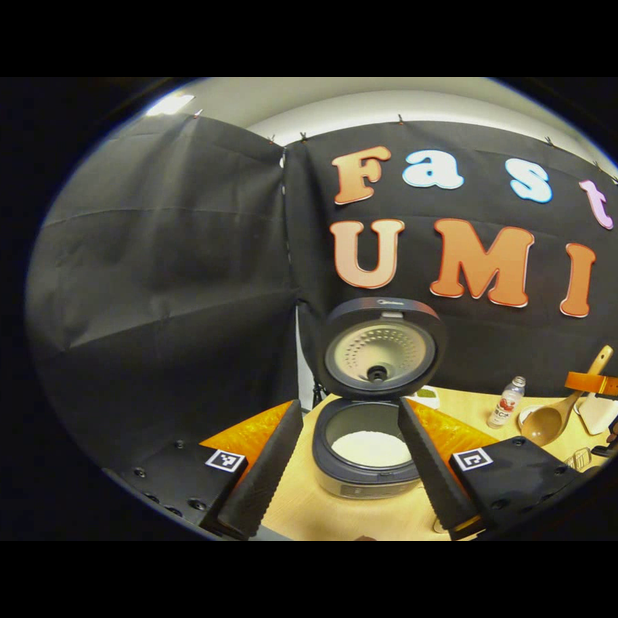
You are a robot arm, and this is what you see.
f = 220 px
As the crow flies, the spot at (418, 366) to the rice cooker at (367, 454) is 10 inches.
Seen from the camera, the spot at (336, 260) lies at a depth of 36 inches.
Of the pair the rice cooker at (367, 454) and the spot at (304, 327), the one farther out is the spot at (304, 327).
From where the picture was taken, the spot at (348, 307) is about 13 inches away.
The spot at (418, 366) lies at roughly 14 inches from the camera.
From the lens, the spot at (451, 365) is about 25 inches away.
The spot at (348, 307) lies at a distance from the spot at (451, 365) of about 24 inches.
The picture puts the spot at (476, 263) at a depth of 21 inches.
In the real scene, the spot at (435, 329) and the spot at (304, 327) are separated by 35 inches, point to point.
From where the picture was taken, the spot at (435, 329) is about 12 inches away.
